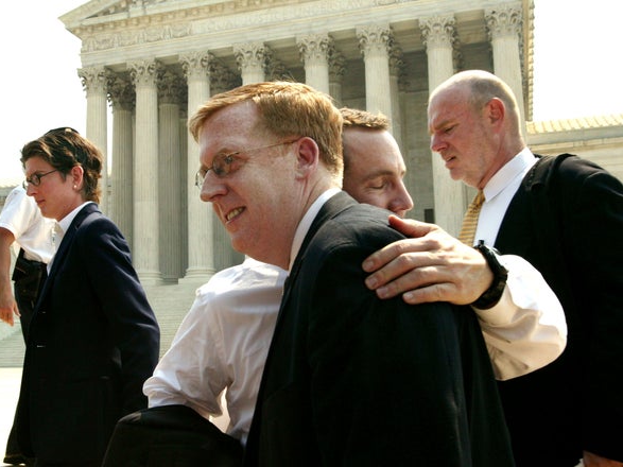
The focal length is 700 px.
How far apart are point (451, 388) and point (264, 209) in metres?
0.83

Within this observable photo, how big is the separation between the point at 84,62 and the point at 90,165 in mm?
33934

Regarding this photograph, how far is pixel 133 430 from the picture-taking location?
6.31 feet

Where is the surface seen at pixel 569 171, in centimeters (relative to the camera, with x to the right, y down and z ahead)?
(110, -26, 298)

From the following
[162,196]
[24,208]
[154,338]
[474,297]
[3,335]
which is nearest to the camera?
[474,297]

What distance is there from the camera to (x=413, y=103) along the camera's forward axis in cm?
3632

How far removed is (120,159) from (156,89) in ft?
15.1

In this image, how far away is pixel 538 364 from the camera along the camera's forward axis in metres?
1.85

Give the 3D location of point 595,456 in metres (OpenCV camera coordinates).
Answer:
(1.04, 0.82, 2.57)

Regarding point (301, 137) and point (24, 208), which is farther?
point (24, 208)

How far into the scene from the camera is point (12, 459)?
3567 millimetres

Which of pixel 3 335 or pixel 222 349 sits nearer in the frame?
pixel 222 349

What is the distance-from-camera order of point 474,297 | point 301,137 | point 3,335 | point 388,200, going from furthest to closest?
point 3,335, point 388,200, point 301,137, point 474,297

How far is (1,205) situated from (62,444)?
158 ft

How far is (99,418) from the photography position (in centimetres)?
329

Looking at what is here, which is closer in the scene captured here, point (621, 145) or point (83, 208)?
point (83, 208)

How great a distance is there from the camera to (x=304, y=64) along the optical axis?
3356 centimetres

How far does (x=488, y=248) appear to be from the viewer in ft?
5.50

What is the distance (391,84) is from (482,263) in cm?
3253

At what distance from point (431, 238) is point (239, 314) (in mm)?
756

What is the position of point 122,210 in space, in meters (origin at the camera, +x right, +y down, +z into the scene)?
(-9.89, -1.19, 36.70)

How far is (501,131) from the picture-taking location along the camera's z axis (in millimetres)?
3610

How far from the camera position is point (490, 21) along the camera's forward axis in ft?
99.2
